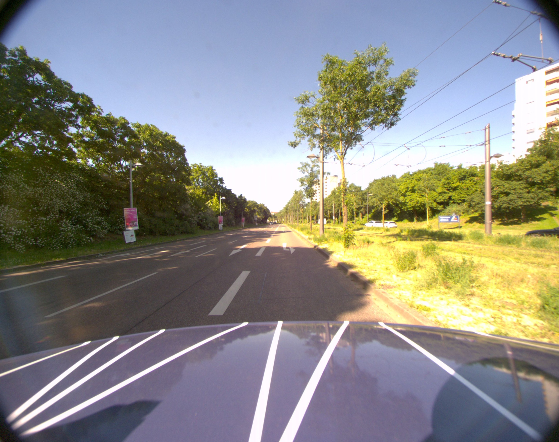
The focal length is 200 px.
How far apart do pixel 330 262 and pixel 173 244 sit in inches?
588

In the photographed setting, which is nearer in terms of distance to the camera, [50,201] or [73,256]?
[73,256]

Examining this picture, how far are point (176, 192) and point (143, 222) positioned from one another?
405 centimetres

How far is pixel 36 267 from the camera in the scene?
27.0 feet

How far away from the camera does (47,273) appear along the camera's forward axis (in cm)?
755

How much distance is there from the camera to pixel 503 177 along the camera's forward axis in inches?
994

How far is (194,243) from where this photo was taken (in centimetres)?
1755

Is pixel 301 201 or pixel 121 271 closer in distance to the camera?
pixel 121 271

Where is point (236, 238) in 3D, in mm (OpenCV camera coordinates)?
(-4852, 1637, 21329)

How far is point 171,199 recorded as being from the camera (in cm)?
2218

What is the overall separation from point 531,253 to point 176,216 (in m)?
34.2

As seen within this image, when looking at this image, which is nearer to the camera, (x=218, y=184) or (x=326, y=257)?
(x=326, y=257)

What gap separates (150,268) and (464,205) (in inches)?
1829

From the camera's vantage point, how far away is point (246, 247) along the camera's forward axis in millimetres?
13242

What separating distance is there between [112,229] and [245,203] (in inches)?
1537

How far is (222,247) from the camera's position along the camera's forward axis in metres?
14.2

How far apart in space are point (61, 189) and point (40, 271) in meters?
8.73

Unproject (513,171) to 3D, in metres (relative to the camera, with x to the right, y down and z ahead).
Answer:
(27.33, -6.01, 23.07)

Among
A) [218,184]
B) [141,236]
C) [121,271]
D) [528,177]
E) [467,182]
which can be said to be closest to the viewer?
[121,271]

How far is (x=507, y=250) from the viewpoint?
9.15 metres

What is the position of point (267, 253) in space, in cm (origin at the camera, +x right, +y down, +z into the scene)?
(-69, 164, 1070)

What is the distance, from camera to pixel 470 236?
41.0 ft

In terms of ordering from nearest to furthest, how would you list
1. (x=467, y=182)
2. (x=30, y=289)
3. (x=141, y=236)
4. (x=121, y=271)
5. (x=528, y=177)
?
(x=30, y=289) → (x=121, y=271) → (x=141, y=236) → (x=528, y=177) → (x=467, y=182)
